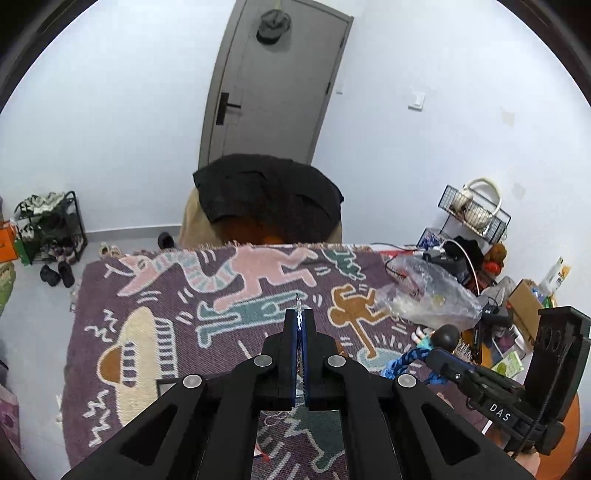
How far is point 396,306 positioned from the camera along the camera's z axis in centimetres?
44.0

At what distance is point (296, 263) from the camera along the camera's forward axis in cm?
53.6

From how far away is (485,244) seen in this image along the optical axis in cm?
64.8

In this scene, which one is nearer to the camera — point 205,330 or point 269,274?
point 205,330

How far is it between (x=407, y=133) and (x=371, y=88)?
44.7cm

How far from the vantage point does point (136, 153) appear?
112.2cm

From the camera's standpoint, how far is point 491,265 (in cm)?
57.0

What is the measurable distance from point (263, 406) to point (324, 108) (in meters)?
1.855

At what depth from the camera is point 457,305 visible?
42.3cm

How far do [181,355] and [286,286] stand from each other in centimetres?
25.7

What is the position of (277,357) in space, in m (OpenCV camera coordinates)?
(-0.008, 0.041, 0.085)

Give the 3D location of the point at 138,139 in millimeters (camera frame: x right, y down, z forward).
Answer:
(-1043, -770, 1075)

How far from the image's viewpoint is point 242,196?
605 mm

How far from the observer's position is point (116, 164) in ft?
3.564

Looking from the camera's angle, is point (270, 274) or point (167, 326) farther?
point (270, 274)

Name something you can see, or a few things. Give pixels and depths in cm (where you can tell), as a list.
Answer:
- black garment [266, 199]: 65.8 cm
- shoe rack [52, 225]
- thin silver necklace [298, 302]

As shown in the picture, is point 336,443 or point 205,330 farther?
point 205,330

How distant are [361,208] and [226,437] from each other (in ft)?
4.458
